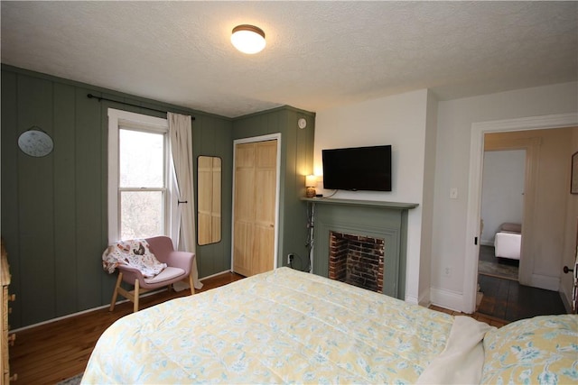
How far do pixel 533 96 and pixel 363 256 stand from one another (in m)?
2.49

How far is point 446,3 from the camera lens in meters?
1.53

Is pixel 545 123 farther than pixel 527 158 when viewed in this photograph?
No

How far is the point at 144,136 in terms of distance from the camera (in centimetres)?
351

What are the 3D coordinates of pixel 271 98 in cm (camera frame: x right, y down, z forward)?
(-21, -111, 333)

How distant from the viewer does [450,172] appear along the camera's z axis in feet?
10.6

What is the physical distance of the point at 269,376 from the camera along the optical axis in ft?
3.72

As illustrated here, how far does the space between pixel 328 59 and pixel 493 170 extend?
6211 millimetres

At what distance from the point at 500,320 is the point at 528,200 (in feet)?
6.18

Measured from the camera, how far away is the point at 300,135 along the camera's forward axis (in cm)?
381

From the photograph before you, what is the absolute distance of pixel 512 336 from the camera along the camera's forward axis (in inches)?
46.5

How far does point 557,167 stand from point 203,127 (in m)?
4.83

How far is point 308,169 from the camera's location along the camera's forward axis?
3936mm

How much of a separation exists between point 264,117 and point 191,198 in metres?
1.50

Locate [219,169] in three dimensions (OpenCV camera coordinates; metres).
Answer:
(-1.05, -0.34, 4.27)

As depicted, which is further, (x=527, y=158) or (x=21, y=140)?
(x=527, y=158)

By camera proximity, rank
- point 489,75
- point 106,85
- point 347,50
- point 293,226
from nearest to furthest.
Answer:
point 347,50
point 489,75
point 106,85
point 293,226

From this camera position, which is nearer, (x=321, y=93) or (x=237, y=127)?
(x=321, y=93)

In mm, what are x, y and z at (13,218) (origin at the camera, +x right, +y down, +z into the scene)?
(-2524, 240, 2574)

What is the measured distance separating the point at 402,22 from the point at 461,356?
182 centimetres

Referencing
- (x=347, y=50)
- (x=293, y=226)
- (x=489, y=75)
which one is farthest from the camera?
(x=293, y=226)

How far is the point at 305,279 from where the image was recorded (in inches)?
89.5

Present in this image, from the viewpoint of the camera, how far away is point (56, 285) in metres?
2.84
